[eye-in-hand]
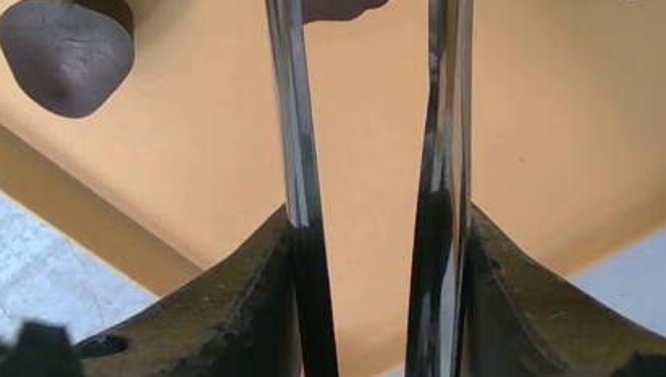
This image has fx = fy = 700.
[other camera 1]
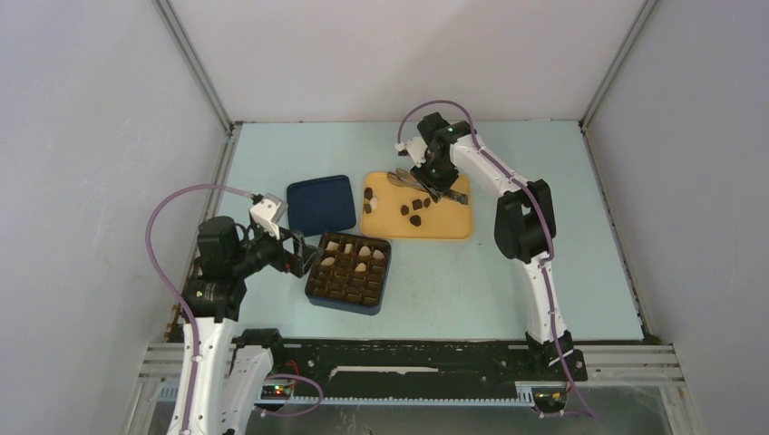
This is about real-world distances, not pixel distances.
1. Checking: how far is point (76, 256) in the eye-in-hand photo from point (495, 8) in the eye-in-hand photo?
about 0.162 m
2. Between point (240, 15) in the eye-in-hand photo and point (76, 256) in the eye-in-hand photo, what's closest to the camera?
point (240, 15) in the eye-in-hand photo
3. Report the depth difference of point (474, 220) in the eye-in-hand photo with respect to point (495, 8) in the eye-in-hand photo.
about -0.054 m
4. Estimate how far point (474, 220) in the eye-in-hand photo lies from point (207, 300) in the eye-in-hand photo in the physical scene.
about 0.053 m
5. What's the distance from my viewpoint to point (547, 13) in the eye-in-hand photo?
about 0.179 m
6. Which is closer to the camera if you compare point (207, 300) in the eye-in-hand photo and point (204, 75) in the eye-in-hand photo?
point (207, 300) in the eye-in-hand photo
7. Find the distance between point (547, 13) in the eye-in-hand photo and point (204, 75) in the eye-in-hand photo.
about 0.095 m
